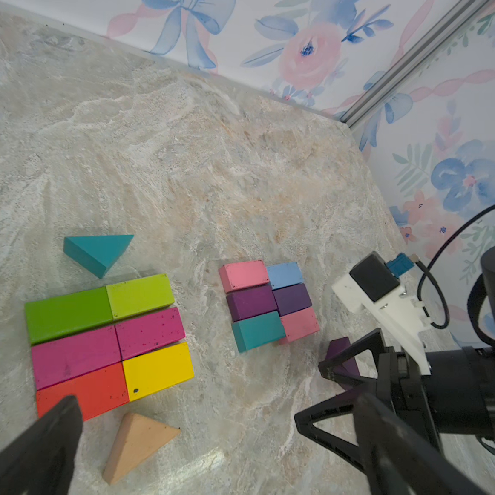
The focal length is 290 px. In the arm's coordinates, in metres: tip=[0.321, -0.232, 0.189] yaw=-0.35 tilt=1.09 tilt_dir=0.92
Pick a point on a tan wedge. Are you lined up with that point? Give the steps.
Tan wedge: pixel (138, 443)
Spot straight below the gripper: (110, 418)
Offset right in the picture ≈ 0.016 m
Offset up in the picture ≈ -0.015 m
Picture right, in the arm's axes = (cos(yaw), sin(yaw)) = (cos(-0.35), sin(-0.35)) = (0.939, -0.343)
Picture up, in the arm's axes = (-sin(yaw), cos(yaw)) = (0.343, 0.939)
Move = offset right · picture right + offset up · picture up = 0.016 · (0.939, -0.343) + (-0.015) · (0.343, 0.939) = (0.010, -0.020) m
New position = tip + move = (0.321, -0.232) + (0.010, -0.020) = (0.331, -0.252) m
Length of the move = √(0.010² + (-0.020)²) = 0.022 m
Lined up (within 0.02 m)? 0.022 ≥ 0.02, so no
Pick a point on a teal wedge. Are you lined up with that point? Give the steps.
Teal wedge: pixel (100, 252)
Spot straight below the gripper: (110, 418)
Offset right in the picture ≈ -0.037 m
Offset up in the picture ≈ 0.115 m
Picture right, in the arm's axes = (cos(yaw), sin(yaw)) = (cos(-0.35), sin(-0.35)) = (0.939, -0.343)
Picture up, in the arm's axes = (-sin(yaw), cos(yaw)) = (0.343, 0.939)
Move = offset right · picture right + offset up · picture up = -0.037 · (0.939, -0.343) + 0.115 · (0.343, 0.939) = (0.005, 0.121) m
New position = tip + move = (0.321, -0.232) + (0.005, 0.121) = (0.326, -0.111) m
Length of the move = √(0.005² + 0.121²) = 0.121 m
Lined up (within 0.02 m)? 0.121 ≥ 0.02, so no
